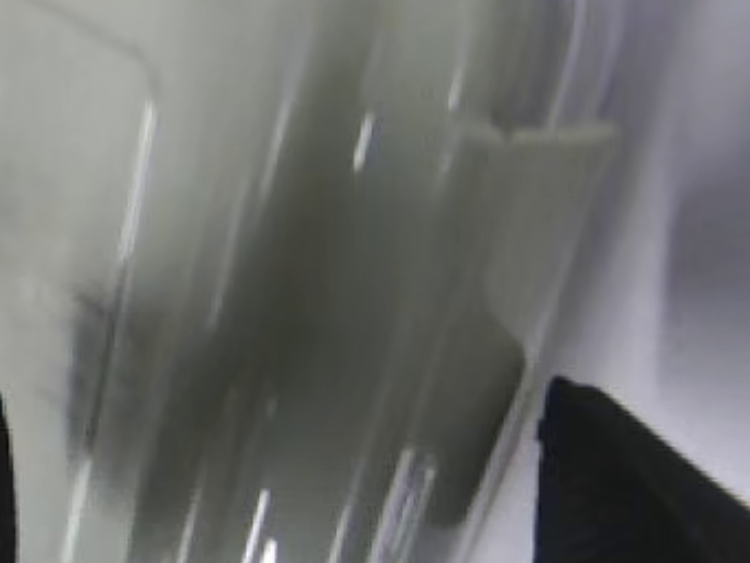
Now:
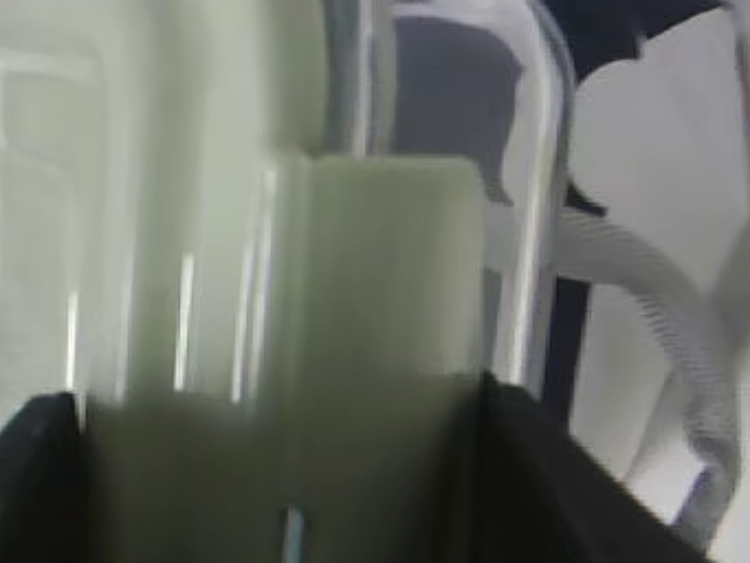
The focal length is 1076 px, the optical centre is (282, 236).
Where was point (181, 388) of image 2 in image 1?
moved
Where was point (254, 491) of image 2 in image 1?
moved
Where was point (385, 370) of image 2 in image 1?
moved
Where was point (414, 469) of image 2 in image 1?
moved
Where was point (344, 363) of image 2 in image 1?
moved
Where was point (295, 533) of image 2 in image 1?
moved
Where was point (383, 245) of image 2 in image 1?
moved
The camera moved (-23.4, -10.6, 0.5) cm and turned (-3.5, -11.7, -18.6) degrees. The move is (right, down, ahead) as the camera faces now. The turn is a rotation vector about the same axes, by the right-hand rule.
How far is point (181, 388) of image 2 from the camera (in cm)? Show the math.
In image 1: it moved, so can't triangulate
Estimated depth ≈ 9.9 cm
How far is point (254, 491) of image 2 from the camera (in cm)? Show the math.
In image 1: it moved, so can't triangulate
Estimated depth ≈ 9.5 cm
